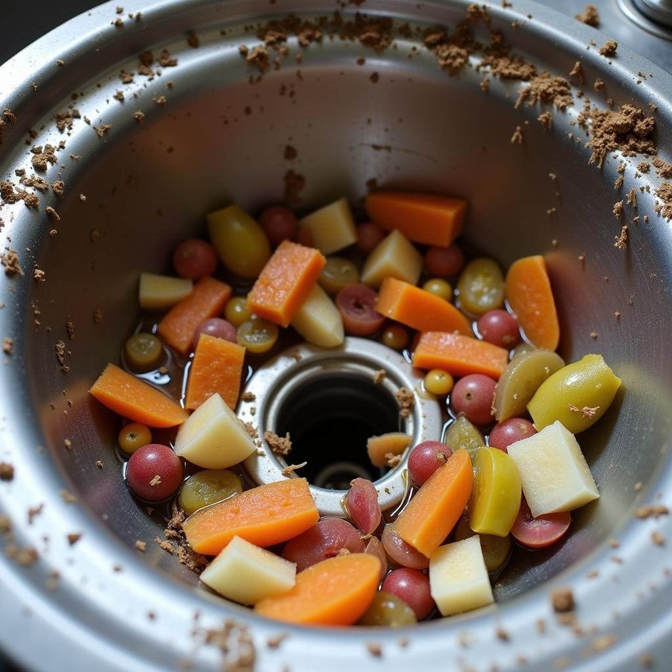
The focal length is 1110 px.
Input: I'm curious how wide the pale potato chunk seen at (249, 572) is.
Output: 2.0 cm
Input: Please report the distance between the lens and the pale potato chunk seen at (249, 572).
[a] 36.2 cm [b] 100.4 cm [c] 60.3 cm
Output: a
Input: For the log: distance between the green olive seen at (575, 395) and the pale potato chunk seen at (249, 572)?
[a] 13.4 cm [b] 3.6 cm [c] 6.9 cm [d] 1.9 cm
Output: a
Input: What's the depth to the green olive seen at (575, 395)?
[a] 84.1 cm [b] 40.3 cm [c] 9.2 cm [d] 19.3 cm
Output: b
